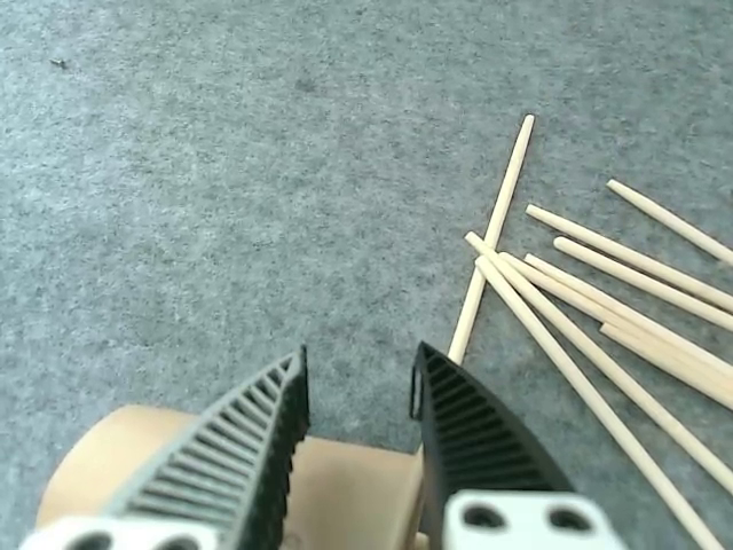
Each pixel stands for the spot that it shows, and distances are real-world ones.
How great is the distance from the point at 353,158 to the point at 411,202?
3.6cm

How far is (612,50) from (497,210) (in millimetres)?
132

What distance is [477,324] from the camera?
205mm

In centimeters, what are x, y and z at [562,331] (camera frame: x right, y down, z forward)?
(7.7, 2.2, 20.1)

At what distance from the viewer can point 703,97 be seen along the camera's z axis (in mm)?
268

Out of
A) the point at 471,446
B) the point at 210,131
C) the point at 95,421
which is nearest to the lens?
the point at 471,446

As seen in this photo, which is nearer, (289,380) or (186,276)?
(289,380)

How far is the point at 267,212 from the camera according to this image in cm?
22.8

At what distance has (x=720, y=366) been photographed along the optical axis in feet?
0.639

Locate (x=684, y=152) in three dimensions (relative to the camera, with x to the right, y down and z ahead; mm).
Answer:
(154, -59, 250)

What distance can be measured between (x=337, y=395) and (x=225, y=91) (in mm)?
167

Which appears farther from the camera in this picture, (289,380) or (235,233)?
(235,233)

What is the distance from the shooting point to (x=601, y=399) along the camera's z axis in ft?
0.618

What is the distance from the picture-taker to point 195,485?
0.273 ft

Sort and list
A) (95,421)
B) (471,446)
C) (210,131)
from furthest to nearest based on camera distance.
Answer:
(210,131) → (95,421) → (471,446)

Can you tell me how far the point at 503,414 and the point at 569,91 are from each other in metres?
0.220

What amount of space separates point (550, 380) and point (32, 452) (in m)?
0.188

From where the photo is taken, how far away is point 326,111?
258 millimetres

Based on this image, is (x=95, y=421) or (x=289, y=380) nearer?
(x=289, y=380)

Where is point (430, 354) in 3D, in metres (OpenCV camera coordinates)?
(0.016, 0.020, 0.130)

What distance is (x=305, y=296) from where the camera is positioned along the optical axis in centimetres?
21.0

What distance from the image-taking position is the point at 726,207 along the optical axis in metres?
0.236

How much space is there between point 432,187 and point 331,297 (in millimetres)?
72
